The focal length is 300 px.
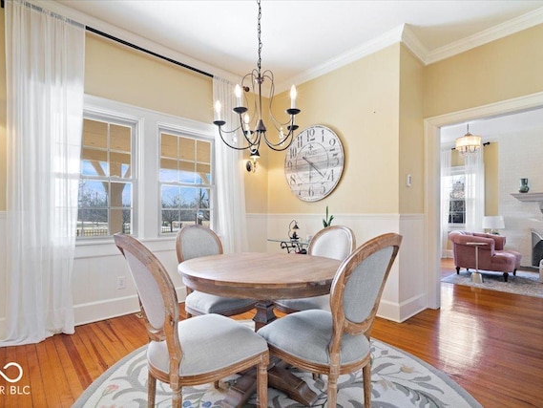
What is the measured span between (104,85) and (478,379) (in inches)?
156

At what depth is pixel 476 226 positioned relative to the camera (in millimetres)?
7024

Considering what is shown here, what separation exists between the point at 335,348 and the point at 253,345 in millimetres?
385

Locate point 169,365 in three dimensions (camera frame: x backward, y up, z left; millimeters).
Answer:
(-1272, -703, 447)

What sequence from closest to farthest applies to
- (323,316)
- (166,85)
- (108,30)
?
1. (323,316)
2. (108,30)
3. (166,85)

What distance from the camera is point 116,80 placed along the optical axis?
3.01 meters

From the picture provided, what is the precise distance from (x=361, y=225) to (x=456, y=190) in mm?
5579

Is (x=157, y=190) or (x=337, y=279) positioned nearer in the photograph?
(x=337, y=279)

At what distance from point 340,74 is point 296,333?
3110 millimetres

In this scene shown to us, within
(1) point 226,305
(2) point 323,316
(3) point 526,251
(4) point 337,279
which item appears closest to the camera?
(4) point 337,279

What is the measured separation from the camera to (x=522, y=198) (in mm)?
6302

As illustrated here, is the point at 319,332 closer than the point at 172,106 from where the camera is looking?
Yes

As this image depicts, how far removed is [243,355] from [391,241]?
0.87 m

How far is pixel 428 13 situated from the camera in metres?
2.78

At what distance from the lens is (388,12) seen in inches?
109

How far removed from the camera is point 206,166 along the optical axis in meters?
3.89

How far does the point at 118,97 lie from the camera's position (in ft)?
9.88

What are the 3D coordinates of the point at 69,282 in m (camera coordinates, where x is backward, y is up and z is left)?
(-2.58, -0.70, 1.82)

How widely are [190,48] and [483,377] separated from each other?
3.95 meters

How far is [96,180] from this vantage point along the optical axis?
2958mm

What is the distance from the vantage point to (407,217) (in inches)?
125

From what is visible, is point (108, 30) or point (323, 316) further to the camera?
point (108, 30)

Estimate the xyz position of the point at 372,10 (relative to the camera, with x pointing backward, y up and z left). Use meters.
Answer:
(-2.73, 1.76, -0.92)
